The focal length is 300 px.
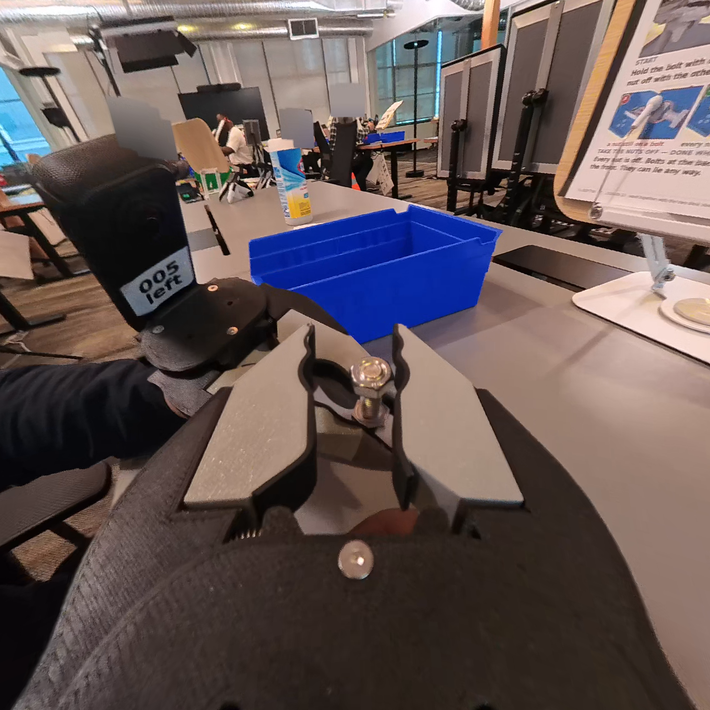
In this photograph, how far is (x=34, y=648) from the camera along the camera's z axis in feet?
0.84

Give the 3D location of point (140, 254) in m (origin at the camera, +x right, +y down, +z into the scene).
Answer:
(-0.100, -0.047, 0.139)

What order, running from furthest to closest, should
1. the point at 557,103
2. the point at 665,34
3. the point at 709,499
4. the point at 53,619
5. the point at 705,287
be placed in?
the point at 557,103, the point at 705,287, the point at 53,619, the point at 665,34, the point at 709,499

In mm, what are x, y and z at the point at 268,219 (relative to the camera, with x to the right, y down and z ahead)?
(-290, -456, 1001)

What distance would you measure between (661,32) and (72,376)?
59.3 cm

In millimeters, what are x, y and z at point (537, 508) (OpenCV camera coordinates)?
(38, 32, 61)

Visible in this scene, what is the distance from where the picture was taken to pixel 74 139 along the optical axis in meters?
4.39

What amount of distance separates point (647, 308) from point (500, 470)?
0.45 metres

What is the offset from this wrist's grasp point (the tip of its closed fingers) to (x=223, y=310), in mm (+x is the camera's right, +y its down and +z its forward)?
(-77, -12, 23)

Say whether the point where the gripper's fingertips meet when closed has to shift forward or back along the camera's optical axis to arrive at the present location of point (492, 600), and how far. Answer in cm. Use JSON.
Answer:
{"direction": "back", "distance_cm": 10.7}

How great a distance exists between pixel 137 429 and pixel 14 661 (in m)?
0.20

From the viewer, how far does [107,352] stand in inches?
76.43

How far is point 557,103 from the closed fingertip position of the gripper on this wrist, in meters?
0.89

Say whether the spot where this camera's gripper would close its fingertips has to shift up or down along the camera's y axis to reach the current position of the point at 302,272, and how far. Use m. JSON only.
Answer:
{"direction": "up", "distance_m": 0.121}

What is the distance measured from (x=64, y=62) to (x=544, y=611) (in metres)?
7.79

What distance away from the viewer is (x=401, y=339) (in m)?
0.12

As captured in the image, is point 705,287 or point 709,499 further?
point 705,287

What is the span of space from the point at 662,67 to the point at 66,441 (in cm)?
60.7

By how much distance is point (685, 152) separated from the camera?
254 millimetres

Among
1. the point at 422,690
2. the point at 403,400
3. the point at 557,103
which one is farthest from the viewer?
the point at 557,103

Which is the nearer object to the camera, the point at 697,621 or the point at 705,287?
the point at 697,621

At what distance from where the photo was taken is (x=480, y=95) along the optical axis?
34.32 inches

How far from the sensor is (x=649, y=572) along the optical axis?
17.1cm

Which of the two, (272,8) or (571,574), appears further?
(272,8)

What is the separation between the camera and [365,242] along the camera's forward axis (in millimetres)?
507

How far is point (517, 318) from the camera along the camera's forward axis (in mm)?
386

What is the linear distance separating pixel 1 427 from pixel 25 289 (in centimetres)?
431.5
